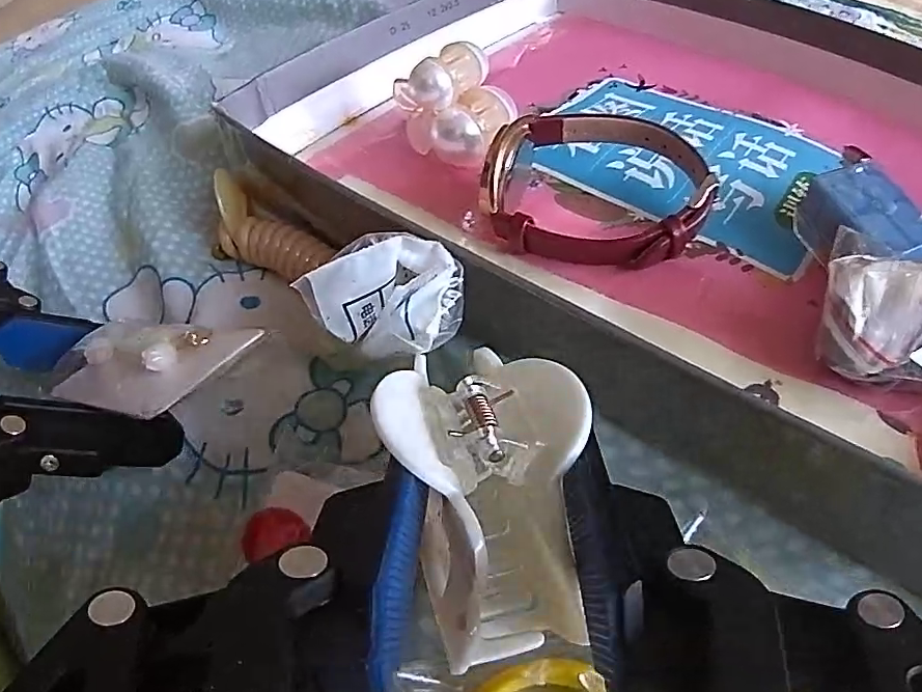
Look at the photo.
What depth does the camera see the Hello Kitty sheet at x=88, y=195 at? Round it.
Approximately 26 cm

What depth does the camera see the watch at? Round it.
Approximately 19 cm

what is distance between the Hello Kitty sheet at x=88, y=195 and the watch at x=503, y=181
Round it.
Approximately 21 cm

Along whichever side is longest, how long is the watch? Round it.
Approximately 7 cm

